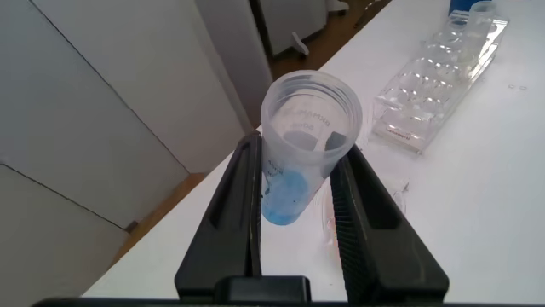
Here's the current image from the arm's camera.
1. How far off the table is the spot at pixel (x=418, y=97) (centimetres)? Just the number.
5.2
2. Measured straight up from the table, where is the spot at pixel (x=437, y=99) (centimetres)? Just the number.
4.5
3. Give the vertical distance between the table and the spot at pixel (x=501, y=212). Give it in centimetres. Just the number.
0.0
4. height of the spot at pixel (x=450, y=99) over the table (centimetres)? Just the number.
4.1
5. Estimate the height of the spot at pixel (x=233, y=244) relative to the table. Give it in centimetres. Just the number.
30.1
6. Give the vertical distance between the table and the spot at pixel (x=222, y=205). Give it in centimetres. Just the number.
29.7
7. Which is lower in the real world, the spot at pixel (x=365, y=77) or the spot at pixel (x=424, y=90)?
spot at pixel (x=365, y=77)
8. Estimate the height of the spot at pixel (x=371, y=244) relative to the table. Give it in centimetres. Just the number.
29.1
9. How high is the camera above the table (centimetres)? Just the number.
37.0
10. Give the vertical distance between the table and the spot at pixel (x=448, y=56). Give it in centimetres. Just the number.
4.8
